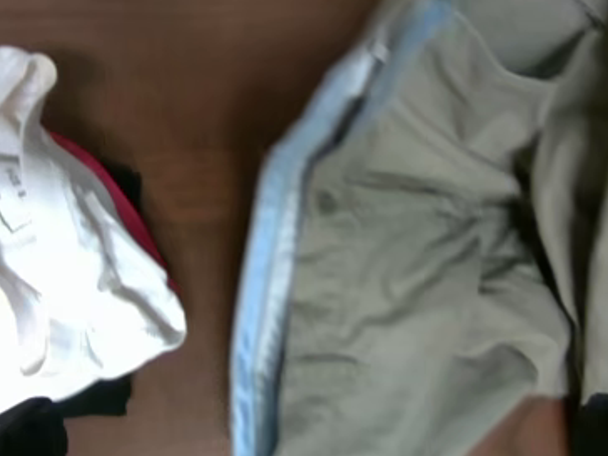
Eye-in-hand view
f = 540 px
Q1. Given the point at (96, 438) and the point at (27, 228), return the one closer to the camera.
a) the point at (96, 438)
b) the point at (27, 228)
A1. b)

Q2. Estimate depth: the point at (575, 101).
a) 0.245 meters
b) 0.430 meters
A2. b)

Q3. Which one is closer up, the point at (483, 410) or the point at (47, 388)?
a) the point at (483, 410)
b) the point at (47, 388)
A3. b)

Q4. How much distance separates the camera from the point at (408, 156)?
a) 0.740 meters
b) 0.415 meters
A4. b)

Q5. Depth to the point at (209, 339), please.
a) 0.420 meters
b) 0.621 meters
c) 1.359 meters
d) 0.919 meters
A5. a)

